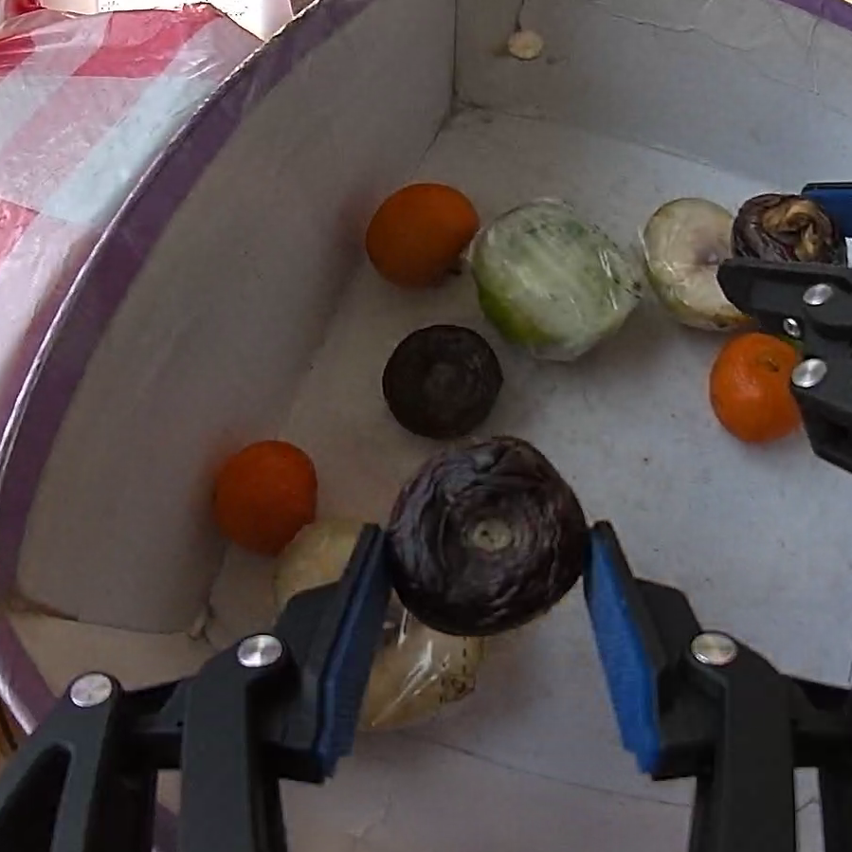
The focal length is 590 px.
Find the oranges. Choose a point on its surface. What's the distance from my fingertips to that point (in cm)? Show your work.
Where the fingertips would meet: at (487, 549), depth ≈ 13.1 cm
Oranges: at (422, 233), depth ≈ 20.8 cm
Ahead = object depth − fingertip depth = 20.8 − 13.1 = 7.7 cm
Right of the fingertips ≈ -2.4 cm
Down from the fingertips ≈ -9.5 cm
Total distance = √(ahead² + right² + down²) = √(7.7² + (-2.4)² + (-9.5)²) = 12.5 cm
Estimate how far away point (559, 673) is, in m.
0.175
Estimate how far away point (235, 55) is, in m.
0.141
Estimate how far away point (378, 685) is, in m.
0.143
